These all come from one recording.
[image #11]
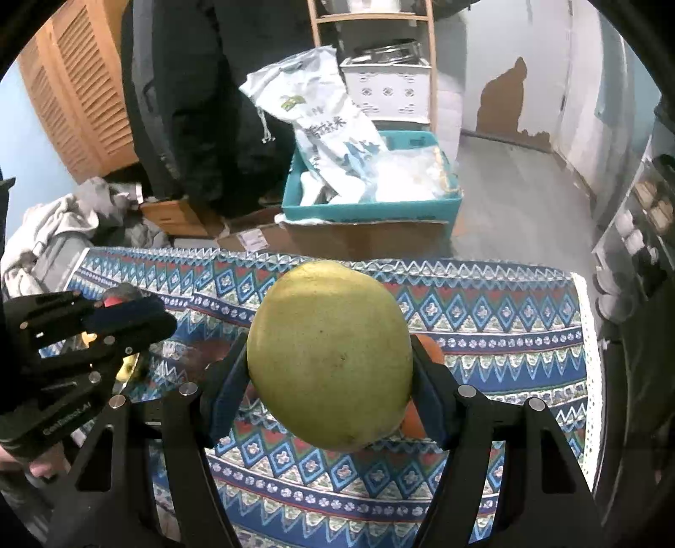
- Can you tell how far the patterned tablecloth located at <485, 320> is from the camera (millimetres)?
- 284 mm.
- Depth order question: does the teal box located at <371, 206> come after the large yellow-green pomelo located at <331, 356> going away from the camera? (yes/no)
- Yes.
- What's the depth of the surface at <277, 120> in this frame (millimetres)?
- 465 mm.
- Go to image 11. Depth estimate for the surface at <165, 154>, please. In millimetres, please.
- 534 mm.
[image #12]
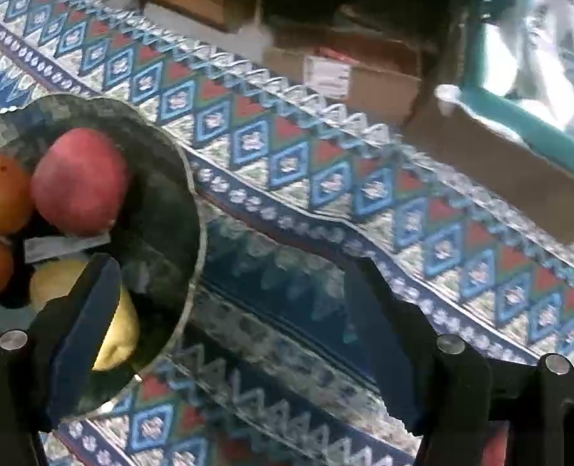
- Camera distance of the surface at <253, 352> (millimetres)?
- 227 mm.
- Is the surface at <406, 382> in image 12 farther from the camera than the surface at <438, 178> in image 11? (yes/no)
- No.
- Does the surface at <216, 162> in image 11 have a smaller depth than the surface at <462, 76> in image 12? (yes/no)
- No.
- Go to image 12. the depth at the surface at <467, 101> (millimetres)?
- 382 mm.
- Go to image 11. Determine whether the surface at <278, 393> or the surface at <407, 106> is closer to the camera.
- The surface at <278, 393>.
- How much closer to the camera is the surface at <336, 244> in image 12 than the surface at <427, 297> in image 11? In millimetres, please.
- 65 mm.
